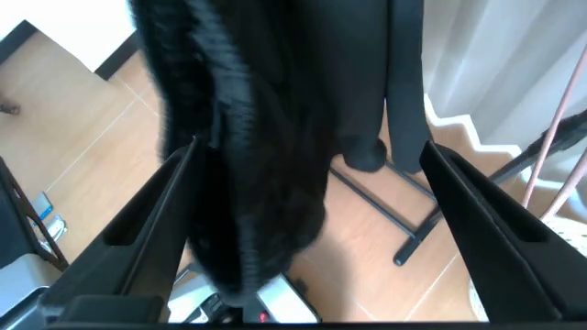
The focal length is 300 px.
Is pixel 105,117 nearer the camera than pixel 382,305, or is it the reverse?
pixel 382,305
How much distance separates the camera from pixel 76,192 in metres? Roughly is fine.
approximately 1.5 metres
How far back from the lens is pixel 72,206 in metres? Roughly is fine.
approximately 1.5 metres
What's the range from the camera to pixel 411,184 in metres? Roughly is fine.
approximately 1.2 metres
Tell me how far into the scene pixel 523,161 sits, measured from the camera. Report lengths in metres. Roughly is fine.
approximately 0.4 metres
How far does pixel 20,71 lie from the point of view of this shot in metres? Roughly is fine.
approximately 1.9 metres
